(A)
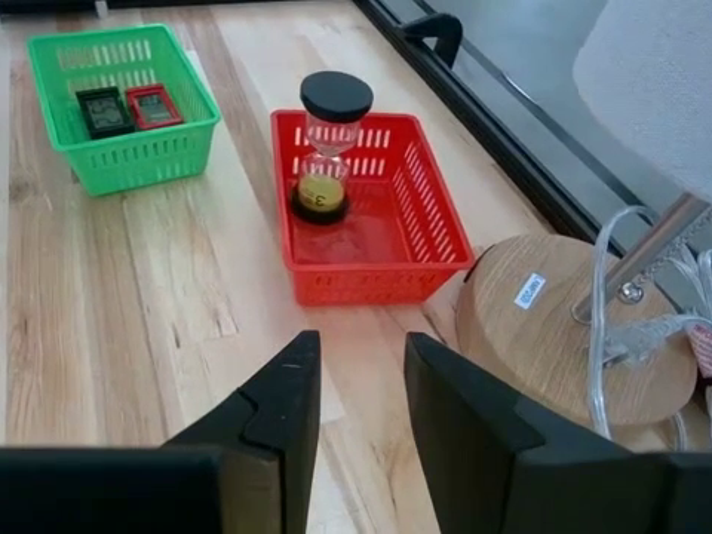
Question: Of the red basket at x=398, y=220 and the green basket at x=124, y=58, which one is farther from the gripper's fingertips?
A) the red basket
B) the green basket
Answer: B) the green basket

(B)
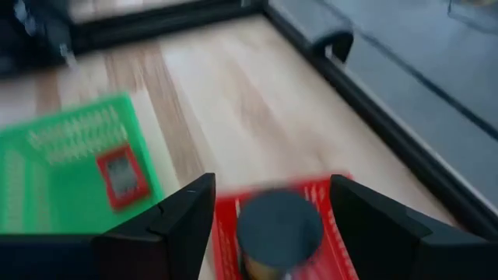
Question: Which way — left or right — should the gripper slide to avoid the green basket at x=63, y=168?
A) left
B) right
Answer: B) right

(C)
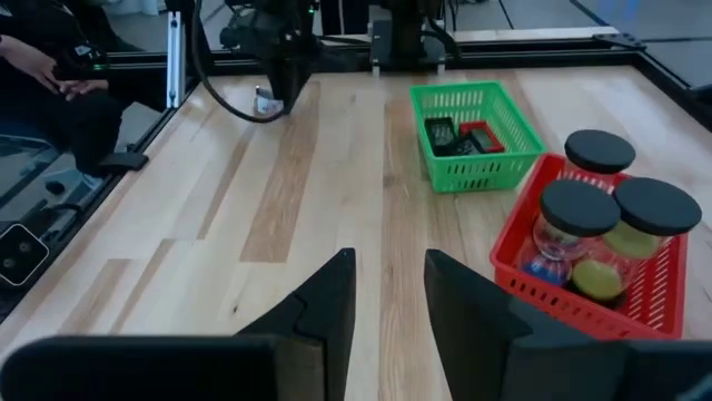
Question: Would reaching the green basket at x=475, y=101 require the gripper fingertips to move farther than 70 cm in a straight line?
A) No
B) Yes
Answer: A) No

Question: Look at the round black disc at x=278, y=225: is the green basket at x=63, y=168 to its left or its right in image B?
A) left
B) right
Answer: A) left

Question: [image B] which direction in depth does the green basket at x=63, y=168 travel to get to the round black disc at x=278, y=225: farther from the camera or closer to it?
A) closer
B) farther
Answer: A) closer

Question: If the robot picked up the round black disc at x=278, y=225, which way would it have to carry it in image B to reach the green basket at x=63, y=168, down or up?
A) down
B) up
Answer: B) up

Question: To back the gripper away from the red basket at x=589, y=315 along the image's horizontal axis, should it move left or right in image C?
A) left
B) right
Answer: A) left

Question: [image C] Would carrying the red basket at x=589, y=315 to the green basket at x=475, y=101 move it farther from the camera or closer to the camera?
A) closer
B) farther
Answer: B) farther

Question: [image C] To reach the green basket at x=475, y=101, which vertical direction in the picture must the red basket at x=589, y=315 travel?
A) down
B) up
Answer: B) up

